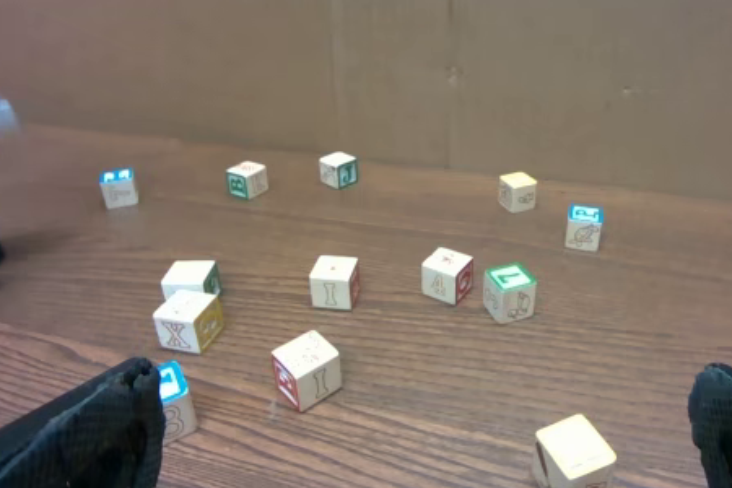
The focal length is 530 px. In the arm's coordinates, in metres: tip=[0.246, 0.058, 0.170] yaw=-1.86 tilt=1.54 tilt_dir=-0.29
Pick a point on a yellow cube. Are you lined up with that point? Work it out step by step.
Yellow cube: pixel (576, 451)
Going straight down, the gripper lands: below the picture
Offset right in the picture ≈ 0.070 m
Offset up in the picture ≈ 0.106 m
Picture right, in the arm's axes = (cos(yaw), sin(yaw)) = (cos(-1.86), sin(-1.86)) = (-0.285, -0.958)
Picture up, in the arm's axes = (-sin(yaw), cos(yaw)) = (0.958, -0.285)
Move = offset right · picture right + offset up · picture up = 0.070 · (-0.285, -0.958) + 0.106 · (0.958, -0.285) = (0.082, -0.097) m
Goal = tip + move = (0.246, 0.058) + (0.082, -0.097) = (0.328, -0.039) m
Length of the move = √(0.082² + (-0.097)²) = 0.127 m
Lined up (within 0.02 m)? 0.127 ≥ 0.02, so no
